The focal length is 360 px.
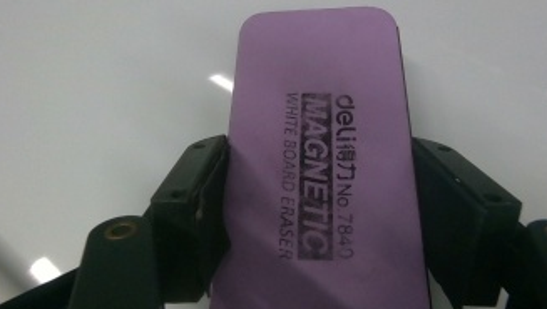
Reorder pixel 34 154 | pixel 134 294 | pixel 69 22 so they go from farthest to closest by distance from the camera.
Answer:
pixel 69 22 > pixel 34 154 > pixel 134 294

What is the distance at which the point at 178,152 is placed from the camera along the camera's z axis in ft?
0.447

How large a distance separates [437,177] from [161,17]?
13.9 centimetres

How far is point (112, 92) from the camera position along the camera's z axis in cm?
15.0

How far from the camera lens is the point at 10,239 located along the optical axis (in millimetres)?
130

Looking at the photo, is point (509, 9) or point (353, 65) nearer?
point (353, 65)

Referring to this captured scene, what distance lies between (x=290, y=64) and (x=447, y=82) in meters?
0.074

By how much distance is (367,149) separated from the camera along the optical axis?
0.282ft

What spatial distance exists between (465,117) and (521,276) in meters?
0.080

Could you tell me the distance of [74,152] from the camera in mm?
141

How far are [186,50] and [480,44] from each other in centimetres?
12.0

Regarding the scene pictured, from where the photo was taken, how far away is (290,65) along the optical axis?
96 mm

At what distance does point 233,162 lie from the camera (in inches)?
3.52

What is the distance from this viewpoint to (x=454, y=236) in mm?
72

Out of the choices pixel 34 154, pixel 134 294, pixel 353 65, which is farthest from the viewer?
pixel 34 154

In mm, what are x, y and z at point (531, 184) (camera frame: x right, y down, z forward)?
(86, 10, 119)

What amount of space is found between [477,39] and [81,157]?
0.162 metres

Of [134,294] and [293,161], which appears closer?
[134,294]

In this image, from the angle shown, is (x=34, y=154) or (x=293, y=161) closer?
(x=293, y=161)

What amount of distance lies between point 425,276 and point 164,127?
0.343 ft

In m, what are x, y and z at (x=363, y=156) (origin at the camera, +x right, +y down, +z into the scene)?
(0.021, 0.000, 0.086)

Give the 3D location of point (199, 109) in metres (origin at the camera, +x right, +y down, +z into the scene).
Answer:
(-0.029, -0.018, 0.143)

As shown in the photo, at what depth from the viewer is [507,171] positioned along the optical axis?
121 millimetres
